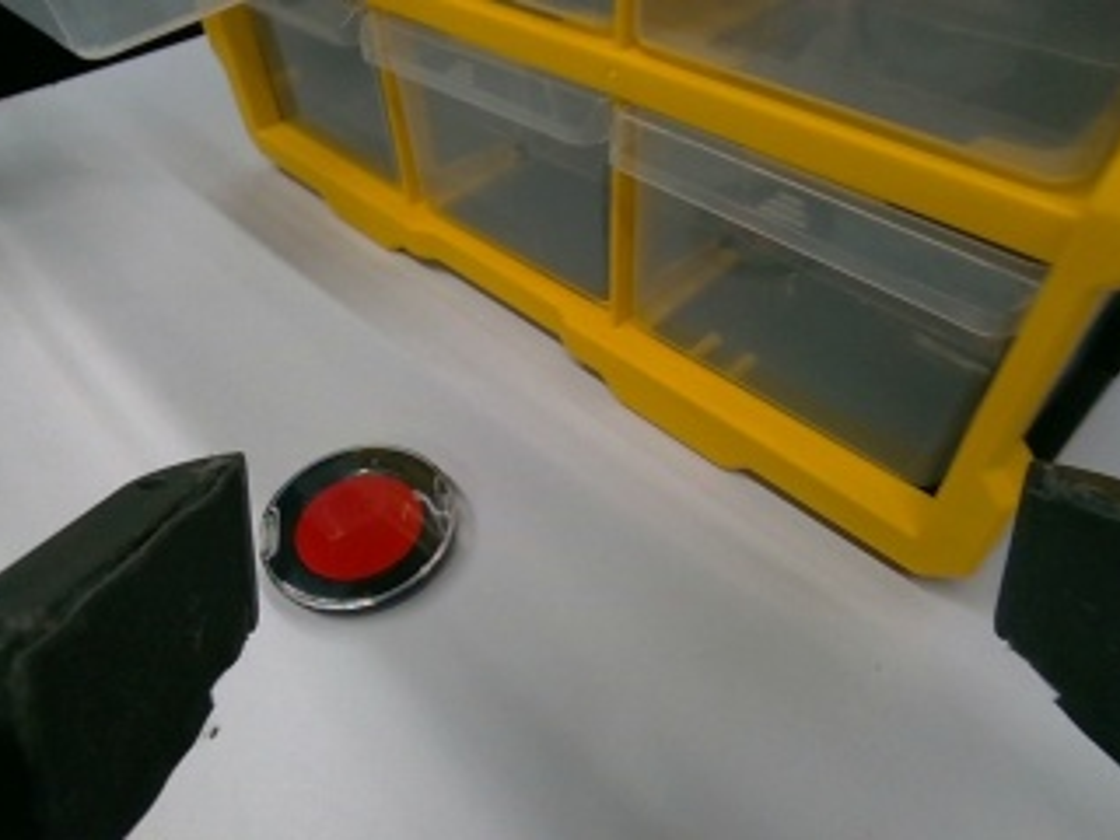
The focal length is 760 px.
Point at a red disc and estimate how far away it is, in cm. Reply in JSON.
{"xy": [355, 533], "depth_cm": 23.9}
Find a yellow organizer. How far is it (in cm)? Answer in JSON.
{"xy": [824, 239], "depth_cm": 18.4}
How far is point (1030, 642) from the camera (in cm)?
8.3
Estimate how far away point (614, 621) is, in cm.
22.2
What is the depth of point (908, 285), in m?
0.174
